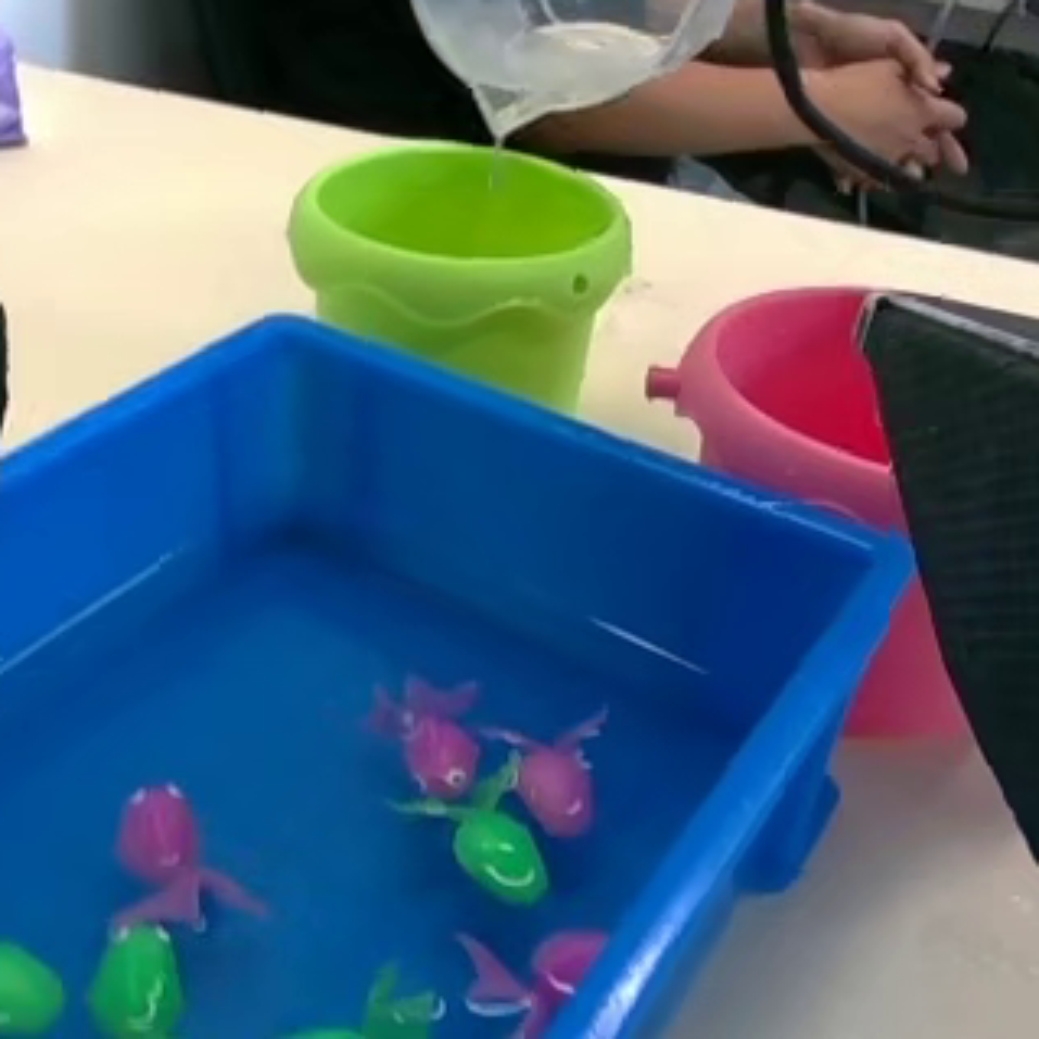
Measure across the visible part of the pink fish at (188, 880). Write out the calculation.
Actual span ≈ 2.7 cm
Edge pixels: (188, 802), (188, 923)
Apparent span = 923 − 802 = 121 px
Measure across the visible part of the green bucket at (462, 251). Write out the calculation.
Actual span ≈ 10.4 cm
Edge pixels: (303, 191), (602, 304)
Apparent span = √((602 − 303)² + (304 − 191)²) = 320 px
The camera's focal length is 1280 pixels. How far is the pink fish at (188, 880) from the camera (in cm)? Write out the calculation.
Distance = focal length × actual span ÷ apparent span = 1280 × 2.7 ÷ 121 = 28.6 cm
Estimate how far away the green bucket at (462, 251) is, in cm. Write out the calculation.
Distance = focal length × actual span ÷ apparent span = 1280 × 10.4 ÷ 320 = 41.6 cm
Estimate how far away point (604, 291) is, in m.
0.390
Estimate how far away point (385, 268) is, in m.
0.381
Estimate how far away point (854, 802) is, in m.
0.309
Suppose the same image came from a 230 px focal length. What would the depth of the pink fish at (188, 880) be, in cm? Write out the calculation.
Distance = focal length × actual span ÷ apparent span = 230 × 2.7 ÷ 121 = 5.1 cm
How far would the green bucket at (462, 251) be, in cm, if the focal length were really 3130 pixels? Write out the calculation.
Distance = focal length × actual span ÷ apparent span = 3130 × 10.4 ÷ 320 = 101.7 cm
